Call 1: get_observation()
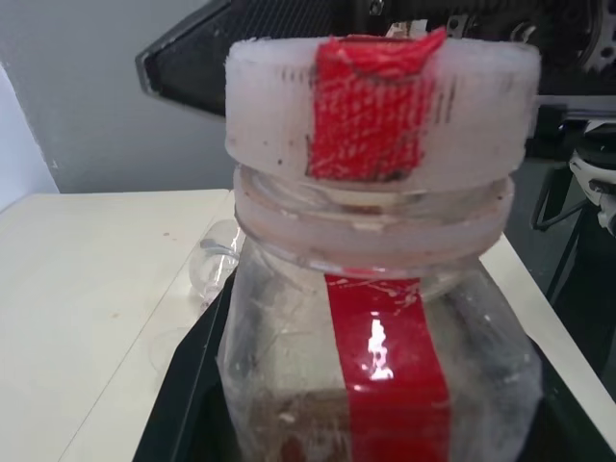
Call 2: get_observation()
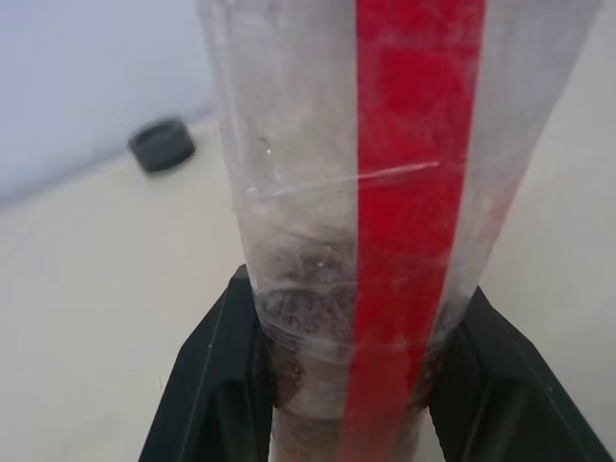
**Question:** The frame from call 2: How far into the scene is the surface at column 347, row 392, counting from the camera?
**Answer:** 6.3 centimeters.

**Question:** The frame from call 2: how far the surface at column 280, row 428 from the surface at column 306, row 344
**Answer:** 2.4 centimeters.

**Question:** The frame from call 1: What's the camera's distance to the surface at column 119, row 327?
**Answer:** 36.2 centimeters.

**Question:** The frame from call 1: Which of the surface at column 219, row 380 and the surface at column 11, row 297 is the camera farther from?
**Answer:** The surface at column 11, row 297.

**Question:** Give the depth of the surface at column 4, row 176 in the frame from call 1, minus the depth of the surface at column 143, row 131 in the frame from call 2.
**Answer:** 27.5 centimeters.

